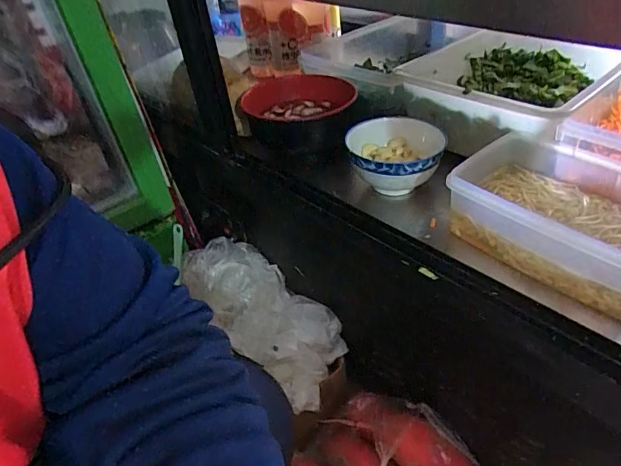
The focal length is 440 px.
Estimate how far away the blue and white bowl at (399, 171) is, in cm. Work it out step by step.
Endpoints: (344, 144), (446, 144)
Actual size ≈ 13.3 cm
Apparent size = 446 - 344 = 102 px
Distance from the camera = focal length * actual size / apparent size = 440 * 13.3 / 102 = 57.4 cm
